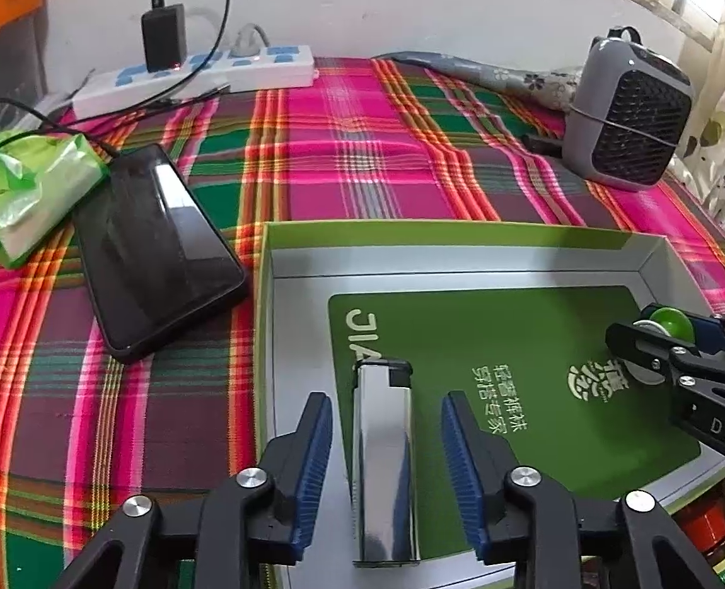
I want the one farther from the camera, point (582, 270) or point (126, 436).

Point (582, 270).

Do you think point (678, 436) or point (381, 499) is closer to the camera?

Point (381, 499).

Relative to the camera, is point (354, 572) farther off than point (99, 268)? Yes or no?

No.

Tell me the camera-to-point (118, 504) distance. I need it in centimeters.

11.0 cm.

